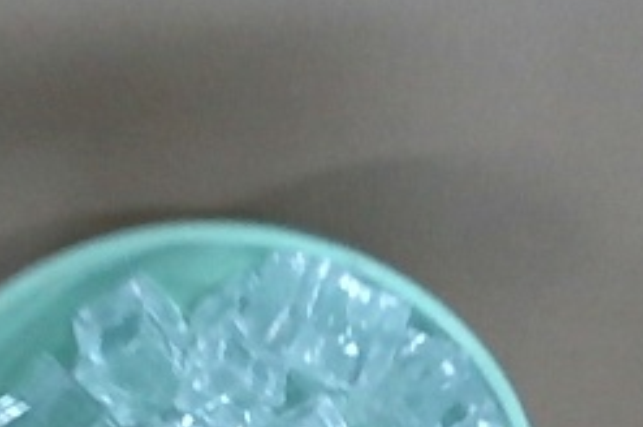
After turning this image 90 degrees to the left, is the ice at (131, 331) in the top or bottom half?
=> bottom
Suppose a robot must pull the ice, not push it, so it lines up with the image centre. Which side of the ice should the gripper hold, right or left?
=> right
